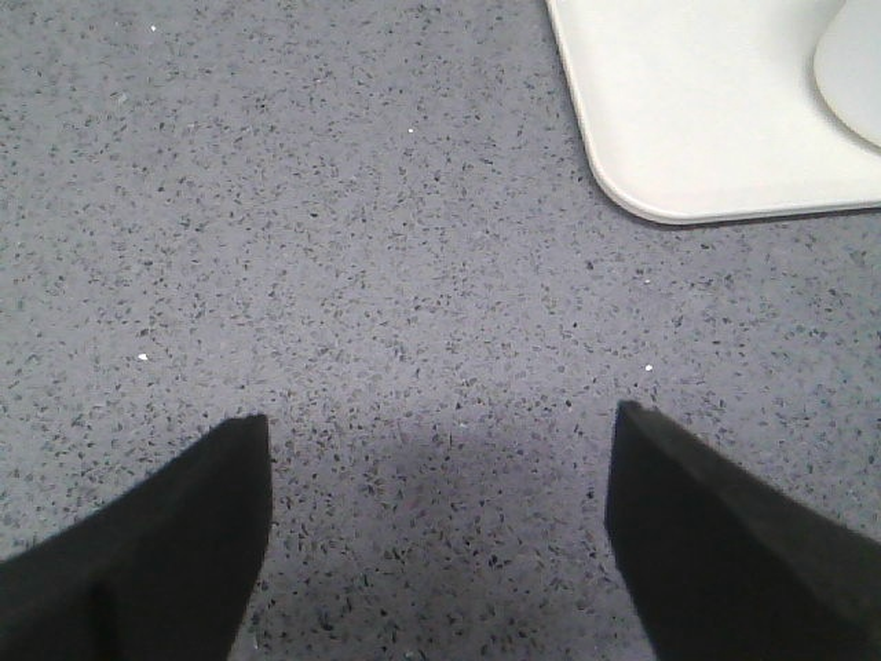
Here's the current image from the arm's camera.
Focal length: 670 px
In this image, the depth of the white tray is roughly 12.3 inches.
